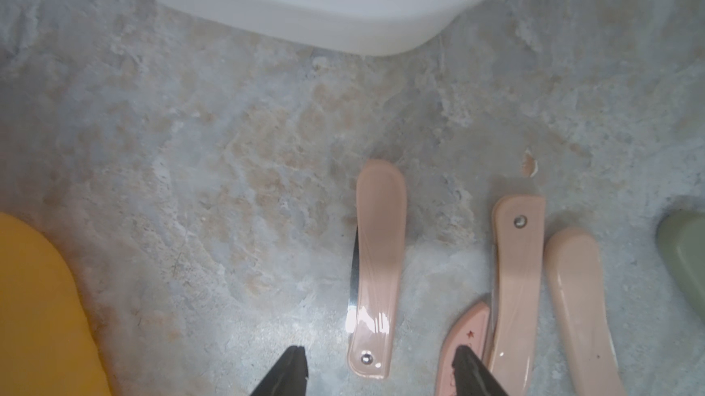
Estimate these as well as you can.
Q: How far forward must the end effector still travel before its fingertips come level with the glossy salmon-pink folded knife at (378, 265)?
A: 39 millimeters.
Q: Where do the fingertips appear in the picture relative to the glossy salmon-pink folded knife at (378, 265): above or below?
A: Below.
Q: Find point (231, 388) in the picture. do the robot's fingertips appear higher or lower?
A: Higher.
